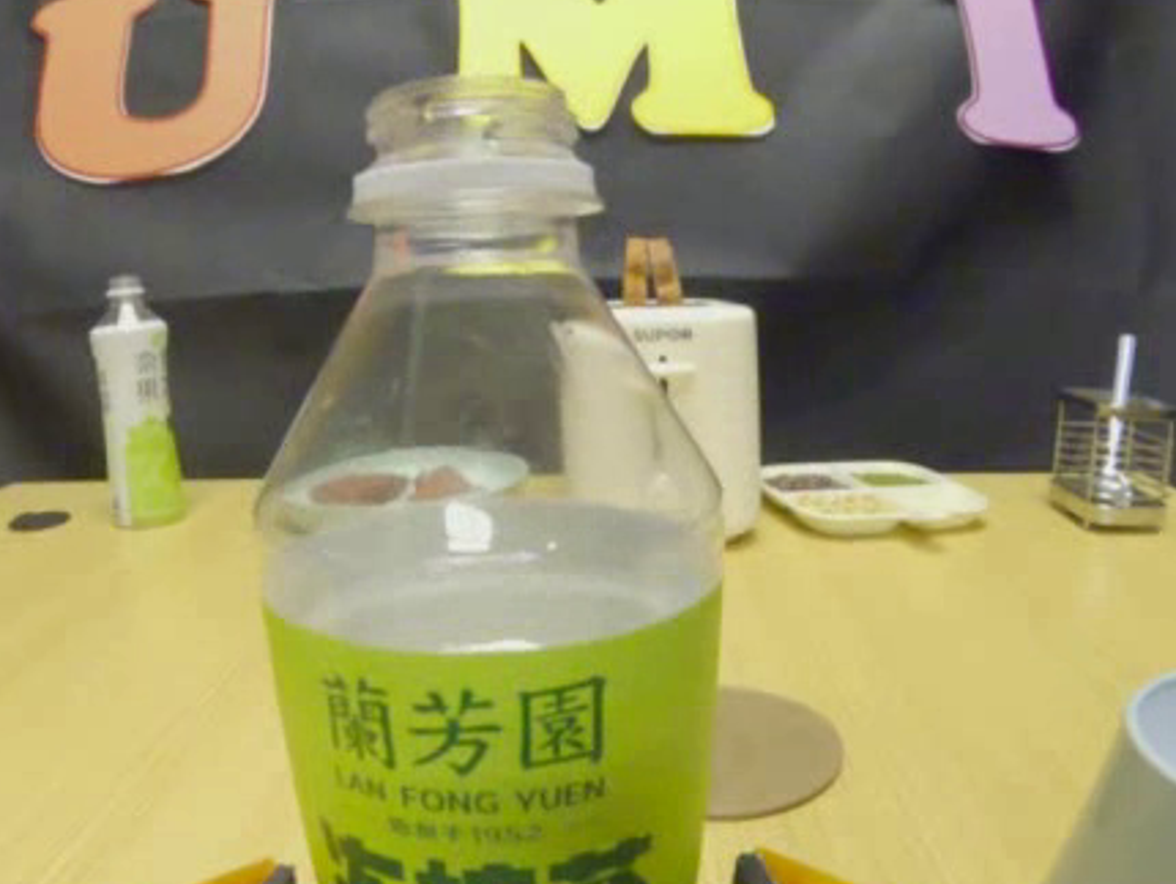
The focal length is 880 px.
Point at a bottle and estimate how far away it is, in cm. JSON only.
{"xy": [485, 491], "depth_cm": 9.8}
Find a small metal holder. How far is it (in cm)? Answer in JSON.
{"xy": [1106, 436], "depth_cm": 54.6}
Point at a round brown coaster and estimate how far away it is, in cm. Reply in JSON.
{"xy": [778, 751], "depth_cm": 28.7}
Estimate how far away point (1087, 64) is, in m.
0.700
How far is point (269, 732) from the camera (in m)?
0.312
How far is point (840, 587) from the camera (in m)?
0.460
